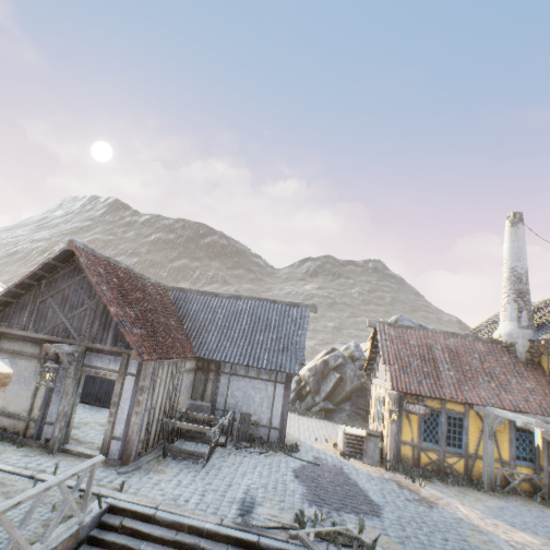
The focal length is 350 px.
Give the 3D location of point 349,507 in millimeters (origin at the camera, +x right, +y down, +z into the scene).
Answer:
(1950, 6276, 9878)

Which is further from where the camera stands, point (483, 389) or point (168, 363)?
point (483, 389)

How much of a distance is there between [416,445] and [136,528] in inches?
442

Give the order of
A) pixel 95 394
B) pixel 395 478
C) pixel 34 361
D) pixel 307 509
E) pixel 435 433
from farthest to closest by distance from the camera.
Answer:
pixel 95 394 > pixel 435 433 > pixel 395 478 > pixel 34 361 > pixel 307 509

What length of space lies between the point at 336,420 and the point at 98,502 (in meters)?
17.3

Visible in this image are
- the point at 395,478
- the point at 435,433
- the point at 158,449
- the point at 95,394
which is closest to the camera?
the point at 158,449

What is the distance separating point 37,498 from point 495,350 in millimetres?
17806

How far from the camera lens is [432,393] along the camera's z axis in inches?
576

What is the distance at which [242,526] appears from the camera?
7.66 meters

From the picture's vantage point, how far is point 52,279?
1058cm

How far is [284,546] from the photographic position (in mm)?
7307

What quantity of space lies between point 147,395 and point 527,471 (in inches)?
562

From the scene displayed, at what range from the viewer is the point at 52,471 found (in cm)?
848

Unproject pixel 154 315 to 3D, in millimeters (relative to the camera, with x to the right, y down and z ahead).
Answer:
(-4508, 1524, 12637)

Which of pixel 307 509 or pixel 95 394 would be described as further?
pixel 95 394

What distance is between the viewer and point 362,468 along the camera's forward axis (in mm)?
13681

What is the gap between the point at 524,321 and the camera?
16890 millimetres

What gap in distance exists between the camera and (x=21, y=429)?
997 cm

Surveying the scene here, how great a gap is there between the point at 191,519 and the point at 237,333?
8.49 m

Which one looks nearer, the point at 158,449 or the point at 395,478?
the point at 158,449

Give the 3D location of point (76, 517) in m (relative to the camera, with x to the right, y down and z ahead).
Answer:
(-3.74, 4.55, 6.43)

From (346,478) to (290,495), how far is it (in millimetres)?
3120

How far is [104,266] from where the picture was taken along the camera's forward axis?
37.1 ft
